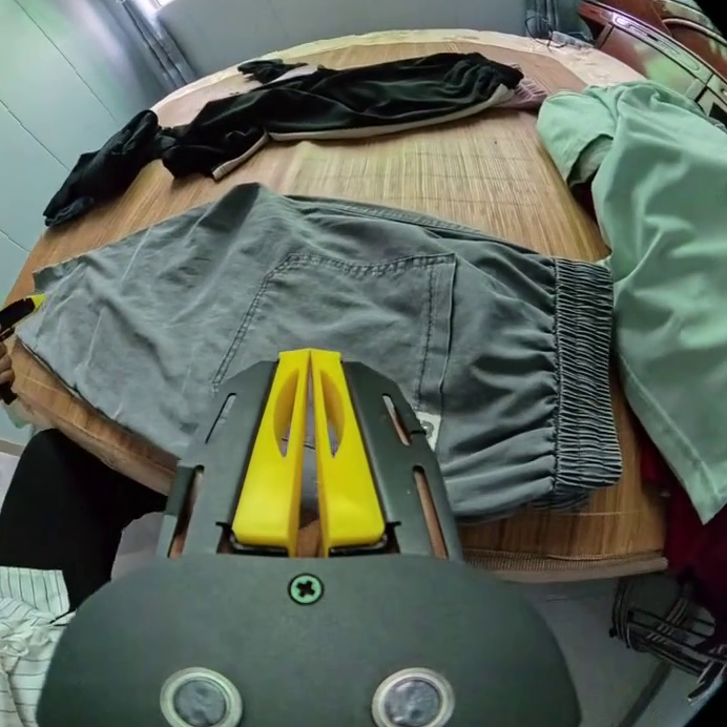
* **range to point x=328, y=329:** 29.7 centimeters.
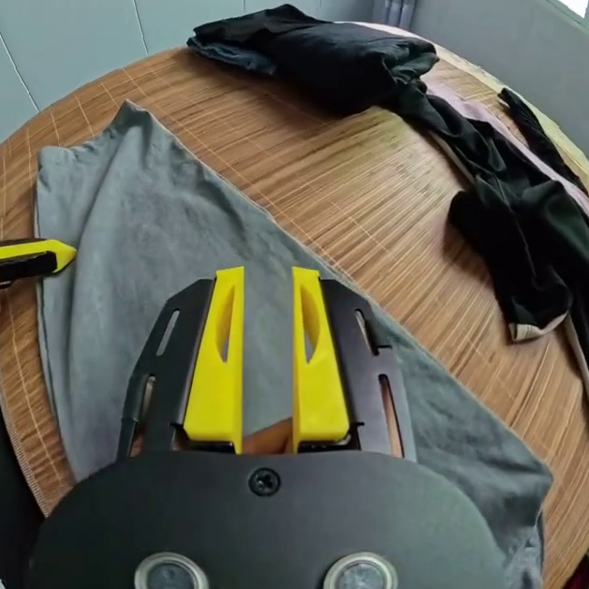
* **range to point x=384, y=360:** 7.9 centimeters.
